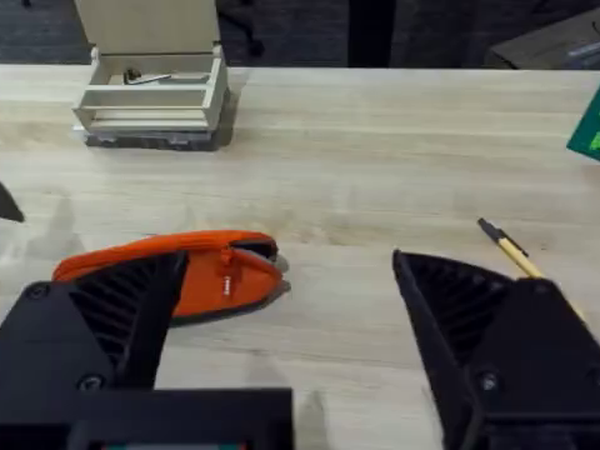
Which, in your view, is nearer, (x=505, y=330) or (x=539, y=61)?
(x=505, y=330)

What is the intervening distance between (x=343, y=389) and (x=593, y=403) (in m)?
0.375

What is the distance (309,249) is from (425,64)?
5.699ft

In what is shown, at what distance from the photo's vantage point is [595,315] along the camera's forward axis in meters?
0.482

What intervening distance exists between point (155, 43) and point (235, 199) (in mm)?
247

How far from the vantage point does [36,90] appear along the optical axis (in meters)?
0.729

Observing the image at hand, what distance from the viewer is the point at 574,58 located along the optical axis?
71.44 inches

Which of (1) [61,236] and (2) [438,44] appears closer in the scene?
(1) [61,236]

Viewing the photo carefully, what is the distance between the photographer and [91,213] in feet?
1.932

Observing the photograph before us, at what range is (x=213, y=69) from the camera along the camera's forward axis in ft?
1.983

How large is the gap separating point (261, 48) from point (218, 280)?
6.039ft

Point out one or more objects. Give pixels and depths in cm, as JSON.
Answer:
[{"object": "pen", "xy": [508, 248], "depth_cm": 51.9}, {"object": "bag", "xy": [209, 280], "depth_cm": 46.8}]

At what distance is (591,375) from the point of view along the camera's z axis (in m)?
0.110

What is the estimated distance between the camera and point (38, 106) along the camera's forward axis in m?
0.707

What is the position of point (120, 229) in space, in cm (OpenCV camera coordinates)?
(-22.7, 0.6, 57.3)

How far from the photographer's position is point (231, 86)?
27.67 inches

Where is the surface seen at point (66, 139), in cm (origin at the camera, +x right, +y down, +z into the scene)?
(-34.5, -12.7, 66.4)

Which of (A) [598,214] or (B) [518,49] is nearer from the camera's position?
(A) [598,214]
